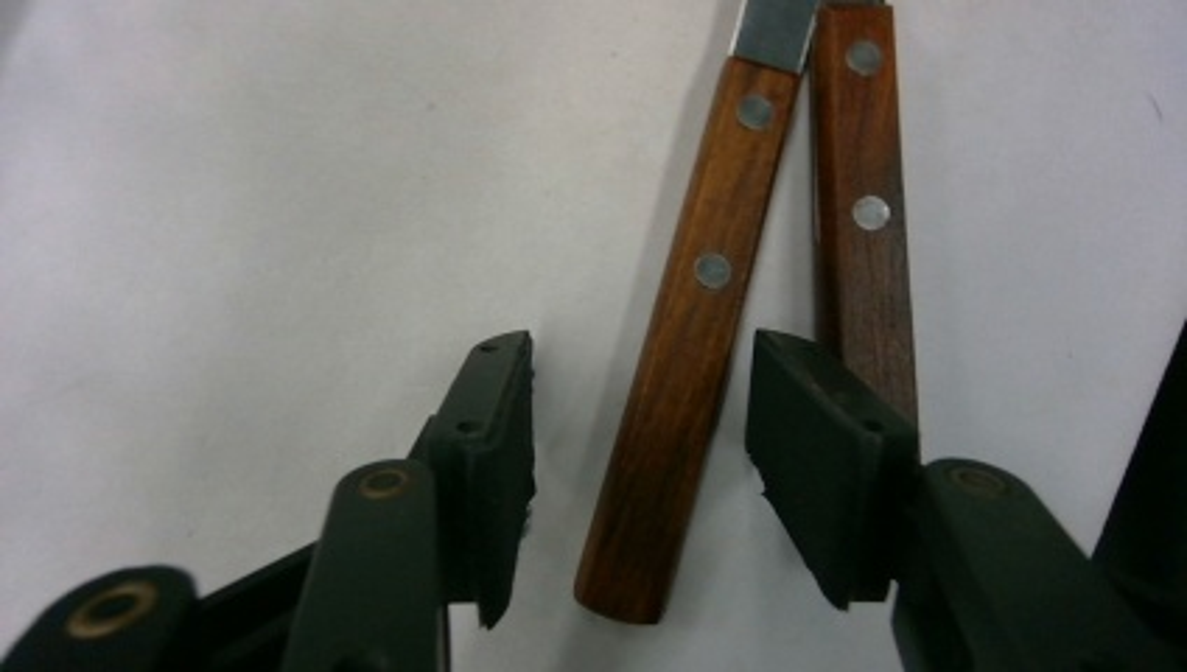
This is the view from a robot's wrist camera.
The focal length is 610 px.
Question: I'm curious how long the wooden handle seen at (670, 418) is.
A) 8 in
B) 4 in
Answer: B

